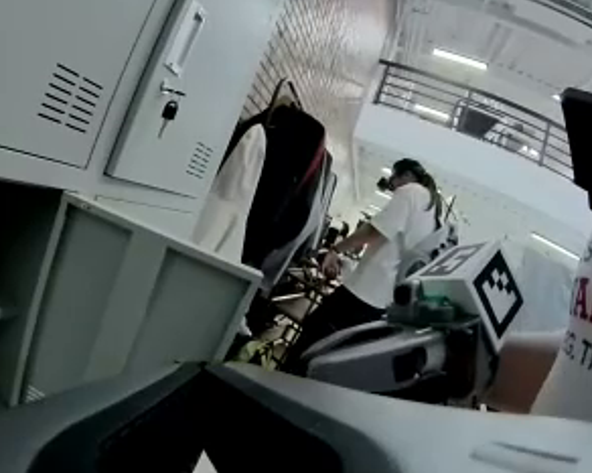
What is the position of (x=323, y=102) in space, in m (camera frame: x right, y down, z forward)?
(0.291, -1.205, 2.732)

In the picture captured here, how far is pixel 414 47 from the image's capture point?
5.447 m

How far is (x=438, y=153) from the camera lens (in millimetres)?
4846

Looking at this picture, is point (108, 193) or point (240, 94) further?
point (240, 94)

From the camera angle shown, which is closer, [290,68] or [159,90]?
[159,90]

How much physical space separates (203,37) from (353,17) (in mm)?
2997

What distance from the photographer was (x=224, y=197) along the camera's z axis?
109.9 cm

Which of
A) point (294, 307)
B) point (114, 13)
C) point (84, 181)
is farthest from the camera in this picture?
point (294, 307)

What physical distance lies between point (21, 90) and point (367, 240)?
5.412 ft

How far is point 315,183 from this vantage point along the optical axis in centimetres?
125.8

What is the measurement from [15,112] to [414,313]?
408mm

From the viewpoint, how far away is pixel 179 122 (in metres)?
0.430

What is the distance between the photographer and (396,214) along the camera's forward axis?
1.605 meters

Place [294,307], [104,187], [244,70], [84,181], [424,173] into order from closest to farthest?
[84,181]
[104,187]
[244,70]
[424,173]
[294,307]

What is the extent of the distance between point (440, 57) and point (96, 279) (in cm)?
675.6

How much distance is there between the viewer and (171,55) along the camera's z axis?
13.64 inches

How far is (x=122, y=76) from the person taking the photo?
300 mm

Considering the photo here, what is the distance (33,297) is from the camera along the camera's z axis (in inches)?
12.15

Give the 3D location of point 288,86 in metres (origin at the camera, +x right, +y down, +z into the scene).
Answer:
(-0.005, -0.677, 1.327)

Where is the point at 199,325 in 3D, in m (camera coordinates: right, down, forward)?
(-0.111, 0.109, 0.349)

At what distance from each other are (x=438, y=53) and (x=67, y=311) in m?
6.940

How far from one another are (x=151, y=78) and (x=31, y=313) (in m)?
0.361
